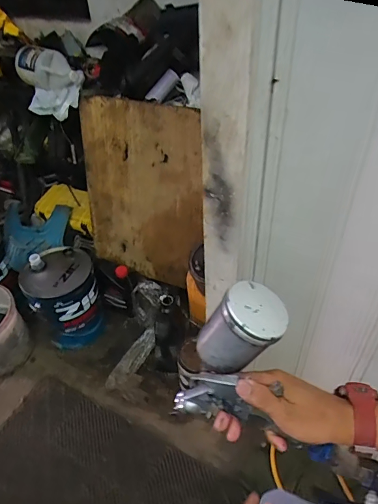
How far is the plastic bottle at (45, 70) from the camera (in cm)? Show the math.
Endpoints: (14, 62), (83, 76)
Actual size: about 27.5 cm
Size in pixels = sqrt((83 - 14)^2 + (76 - 62)^2) = 70 px
Focal length: about 390 px
Distance from the camera = focal length * actual size / size in pixels = 390 * 27.5 / 70 = 153.2 cm
